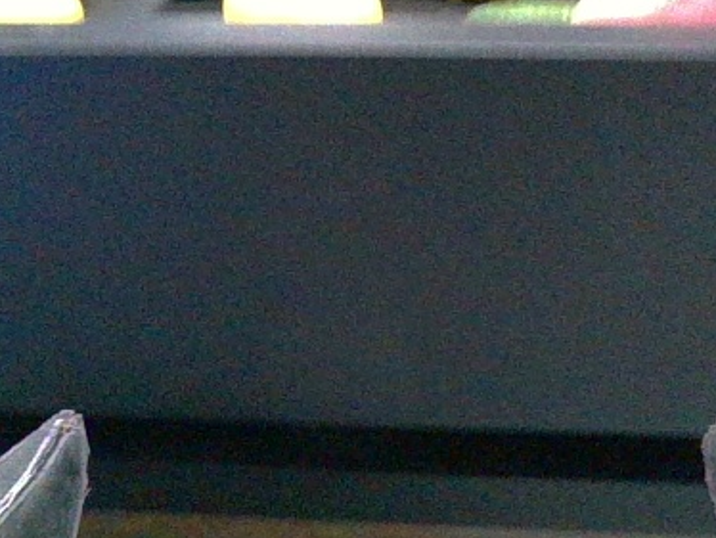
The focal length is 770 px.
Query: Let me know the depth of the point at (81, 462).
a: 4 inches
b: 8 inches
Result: a
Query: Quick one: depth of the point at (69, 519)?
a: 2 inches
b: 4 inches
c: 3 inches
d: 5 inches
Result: b
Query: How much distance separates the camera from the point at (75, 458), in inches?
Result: 4 inches
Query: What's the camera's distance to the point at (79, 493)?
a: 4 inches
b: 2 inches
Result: a
